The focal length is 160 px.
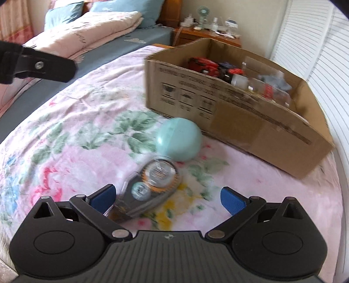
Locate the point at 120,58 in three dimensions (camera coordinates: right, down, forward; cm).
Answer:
(-12.3, -22.4, 34.5)

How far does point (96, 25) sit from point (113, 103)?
75.1 centimetres

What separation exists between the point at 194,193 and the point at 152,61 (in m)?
0.151

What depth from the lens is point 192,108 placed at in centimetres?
18.7

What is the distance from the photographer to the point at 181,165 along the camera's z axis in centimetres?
17.4

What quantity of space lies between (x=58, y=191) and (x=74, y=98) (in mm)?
171

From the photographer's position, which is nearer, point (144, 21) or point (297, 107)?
point (297, 107)

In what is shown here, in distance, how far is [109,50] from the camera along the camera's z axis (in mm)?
613

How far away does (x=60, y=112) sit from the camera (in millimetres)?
216

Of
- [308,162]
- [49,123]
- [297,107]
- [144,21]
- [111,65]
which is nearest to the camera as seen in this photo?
[308,162]

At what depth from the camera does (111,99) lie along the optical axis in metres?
0.236

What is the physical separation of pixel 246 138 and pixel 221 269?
16.3 cm

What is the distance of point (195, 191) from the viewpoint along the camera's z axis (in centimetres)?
15.7

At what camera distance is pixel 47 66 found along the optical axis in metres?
0.073

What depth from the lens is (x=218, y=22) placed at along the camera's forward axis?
1001 millimetres

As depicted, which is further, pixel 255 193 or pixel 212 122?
pixel 212 122

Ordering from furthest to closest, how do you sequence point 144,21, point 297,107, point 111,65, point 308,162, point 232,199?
point 144,21 > point 111,65 > point 297,107 > point 308,162 > point 232,199

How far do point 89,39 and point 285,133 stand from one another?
0.848 metres

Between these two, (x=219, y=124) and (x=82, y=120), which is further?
(x=82, y=120)

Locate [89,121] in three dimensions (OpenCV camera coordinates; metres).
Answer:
(-0.113, -0.040, 0.206)

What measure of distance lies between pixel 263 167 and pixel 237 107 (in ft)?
0.285

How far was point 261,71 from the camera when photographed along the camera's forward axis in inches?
10.85

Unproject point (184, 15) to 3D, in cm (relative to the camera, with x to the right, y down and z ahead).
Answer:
(12.5, -111.1, 100.9)
